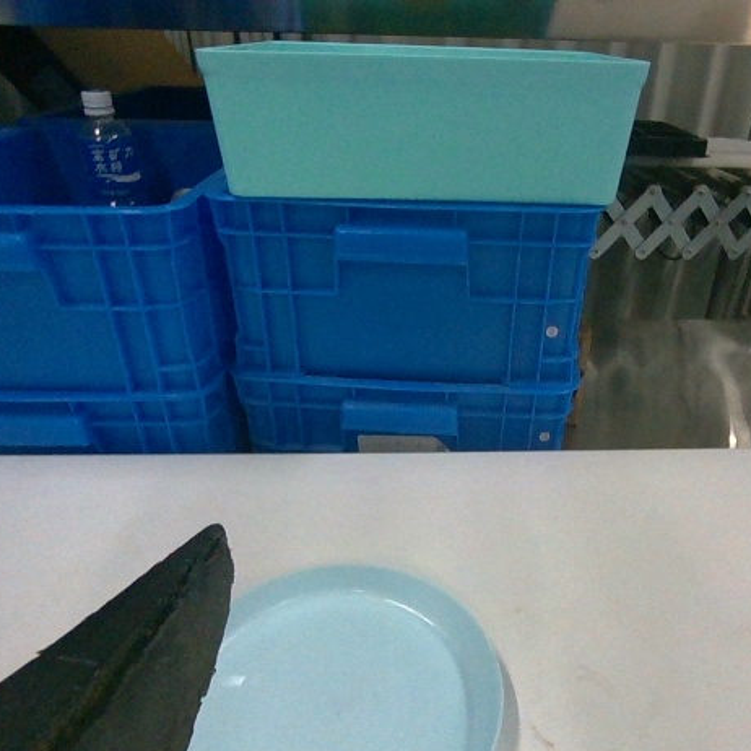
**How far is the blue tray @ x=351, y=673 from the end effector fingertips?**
305 mm

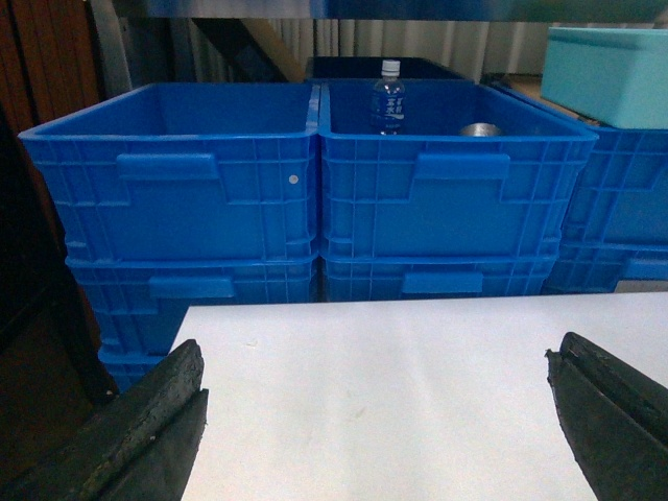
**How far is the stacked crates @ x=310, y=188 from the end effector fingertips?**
409 mm

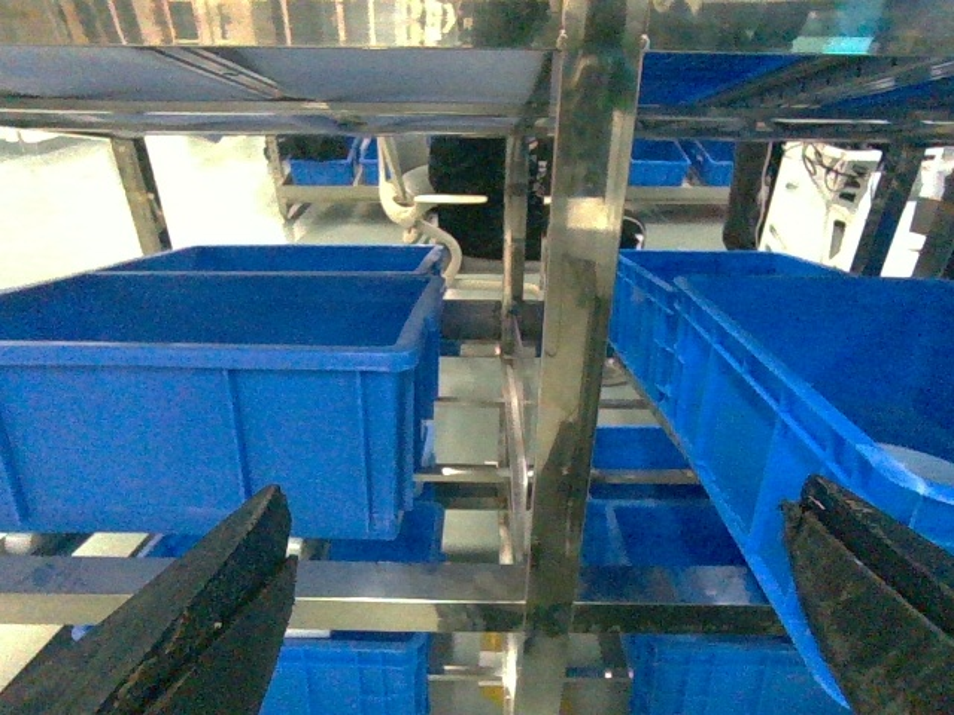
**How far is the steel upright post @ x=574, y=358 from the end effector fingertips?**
261 mm

